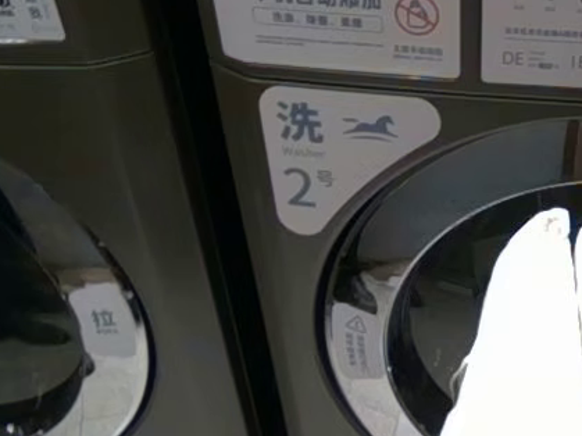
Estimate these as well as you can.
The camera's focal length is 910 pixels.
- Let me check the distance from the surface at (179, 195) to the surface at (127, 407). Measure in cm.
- 30.1 centimetres.
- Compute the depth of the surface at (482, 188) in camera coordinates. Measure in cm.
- 77.7 centimetres.
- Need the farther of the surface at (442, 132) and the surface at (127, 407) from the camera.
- The surface at (127, 407).
